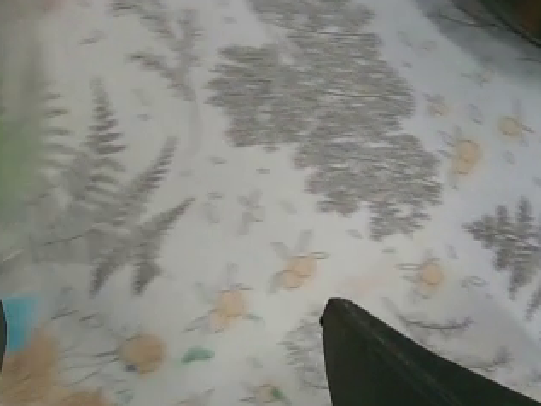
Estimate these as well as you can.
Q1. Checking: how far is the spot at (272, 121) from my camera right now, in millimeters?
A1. 308

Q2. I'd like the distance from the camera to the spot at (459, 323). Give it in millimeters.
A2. 321

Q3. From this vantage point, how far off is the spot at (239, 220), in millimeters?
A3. 301

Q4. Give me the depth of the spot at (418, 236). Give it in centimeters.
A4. 32.0

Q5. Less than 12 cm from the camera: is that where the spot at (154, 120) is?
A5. no

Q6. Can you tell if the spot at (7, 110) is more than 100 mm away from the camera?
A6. yes

